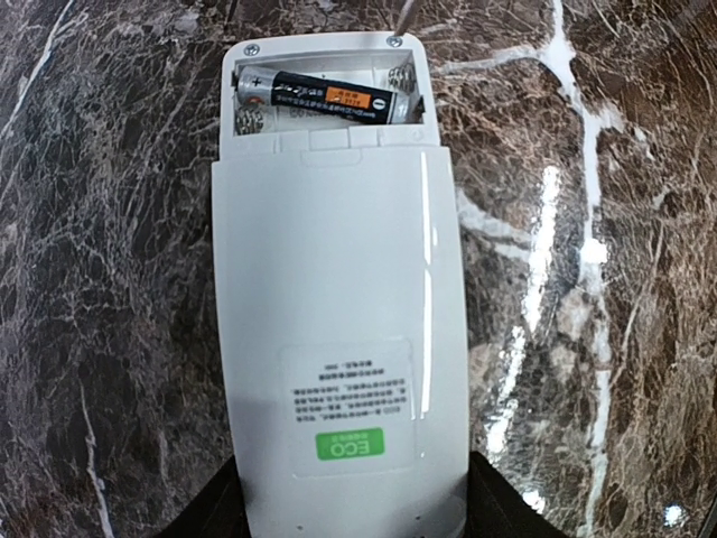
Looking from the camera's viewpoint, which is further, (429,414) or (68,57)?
(68,57)

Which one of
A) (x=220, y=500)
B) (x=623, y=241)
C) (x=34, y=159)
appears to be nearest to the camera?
(x=220, y=500)

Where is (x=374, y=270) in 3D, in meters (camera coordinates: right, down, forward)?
(0.005, 0.000, 0.080)

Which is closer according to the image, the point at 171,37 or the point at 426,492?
the point at 426,492

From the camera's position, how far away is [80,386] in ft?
0.351

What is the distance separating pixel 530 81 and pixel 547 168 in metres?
0.030

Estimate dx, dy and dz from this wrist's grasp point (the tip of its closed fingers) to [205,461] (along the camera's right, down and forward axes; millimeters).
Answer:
(-46, 4, 9)

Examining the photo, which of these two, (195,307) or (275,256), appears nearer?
(275,256)

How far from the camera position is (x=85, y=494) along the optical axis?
104mm

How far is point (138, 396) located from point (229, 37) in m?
0.123

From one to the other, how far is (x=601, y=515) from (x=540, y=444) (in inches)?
1.60

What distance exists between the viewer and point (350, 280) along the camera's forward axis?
80mm

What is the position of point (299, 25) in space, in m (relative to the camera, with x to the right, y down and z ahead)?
(-0.017, -0.082, 0.110)

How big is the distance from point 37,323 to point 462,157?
15.8cm

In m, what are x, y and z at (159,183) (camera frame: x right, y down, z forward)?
(-0.060, -0.027, 0.109)

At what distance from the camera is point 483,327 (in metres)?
0.098

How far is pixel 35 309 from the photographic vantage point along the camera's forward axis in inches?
4.37

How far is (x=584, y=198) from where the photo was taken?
98mm

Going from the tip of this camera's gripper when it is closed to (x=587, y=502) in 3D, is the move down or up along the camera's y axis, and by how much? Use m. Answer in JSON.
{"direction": "down", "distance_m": 0.020}

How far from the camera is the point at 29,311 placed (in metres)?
0.111

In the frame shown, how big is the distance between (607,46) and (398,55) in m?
0.087

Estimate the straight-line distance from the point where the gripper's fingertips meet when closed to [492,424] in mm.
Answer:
39

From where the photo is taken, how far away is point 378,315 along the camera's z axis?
0.080 m

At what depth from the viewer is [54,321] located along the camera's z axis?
110 millimetres

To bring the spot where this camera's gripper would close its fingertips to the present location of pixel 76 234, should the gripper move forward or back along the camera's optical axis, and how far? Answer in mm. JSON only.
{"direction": "forward", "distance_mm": 19}

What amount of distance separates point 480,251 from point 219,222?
67 millimetres

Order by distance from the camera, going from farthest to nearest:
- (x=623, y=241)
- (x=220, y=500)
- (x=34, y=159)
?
(x=34, y=159) > (x=623, y=241) > (x=220, y=500)
